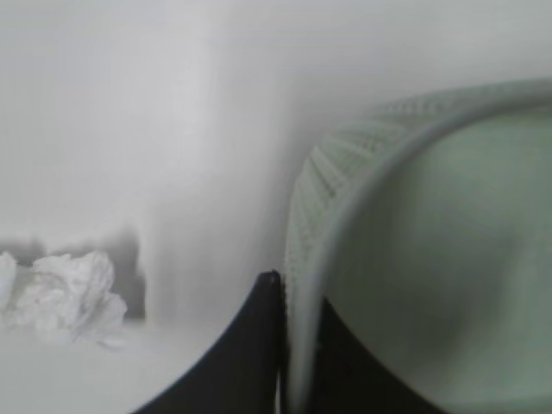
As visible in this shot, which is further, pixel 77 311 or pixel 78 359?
pixel 78 359

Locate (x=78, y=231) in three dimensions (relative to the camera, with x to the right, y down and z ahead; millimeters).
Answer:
(-87, 16, 184)

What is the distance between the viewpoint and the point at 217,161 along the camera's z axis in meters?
0.179

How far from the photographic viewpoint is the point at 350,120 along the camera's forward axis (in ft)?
0.576

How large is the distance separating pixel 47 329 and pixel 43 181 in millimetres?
61

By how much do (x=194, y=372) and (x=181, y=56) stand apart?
13.0cm

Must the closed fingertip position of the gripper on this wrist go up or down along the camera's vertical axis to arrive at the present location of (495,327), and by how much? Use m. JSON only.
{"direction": "down", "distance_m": 0.023}

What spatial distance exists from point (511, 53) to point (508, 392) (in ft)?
0.461

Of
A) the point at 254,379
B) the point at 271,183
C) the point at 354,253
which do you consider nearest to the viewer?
the point at 254,379

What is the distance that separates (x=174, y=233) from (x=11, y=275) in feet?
0.211

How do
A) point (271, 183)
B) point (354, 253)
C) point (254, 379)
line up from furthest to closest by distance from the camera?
point (271, 183) → point (354, 253) → point (254, 379)

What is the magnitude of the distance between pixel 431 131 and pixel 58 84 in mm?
147

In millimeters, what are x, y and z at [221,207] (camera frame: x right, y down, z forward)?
(-25, 6, 184)

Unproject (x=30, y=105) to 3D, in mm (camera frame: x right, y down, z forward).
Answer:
(-99, -35, 171)

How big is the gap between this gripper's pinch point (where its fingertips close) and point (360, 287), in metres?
0.051

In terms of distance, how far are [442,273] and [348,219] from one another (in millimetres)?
47

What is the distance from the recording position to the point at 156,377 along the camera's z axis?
0.667ft

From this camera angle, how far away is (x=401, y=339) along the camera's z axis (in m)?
0.169

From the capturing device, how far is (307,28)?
6.56 inches

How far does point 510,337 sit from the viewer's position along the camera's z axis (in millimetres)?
178

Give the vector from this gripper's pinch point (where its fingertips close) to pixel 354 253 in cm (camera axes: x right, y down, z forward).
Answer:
(2.7, -1.0, 4.0)

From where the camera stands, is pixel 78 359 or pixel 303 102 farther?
pixel 78 359

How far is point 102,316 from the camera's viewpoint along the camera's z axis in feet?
0.551

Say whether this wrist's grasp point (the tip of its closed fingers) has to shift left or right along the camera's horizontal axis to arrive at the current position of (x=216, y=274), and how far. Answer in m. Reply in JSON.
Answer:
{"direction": "left", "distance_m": 0.030}

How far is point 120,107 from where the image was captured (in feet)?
0.564

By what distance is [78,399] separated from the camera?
205mm
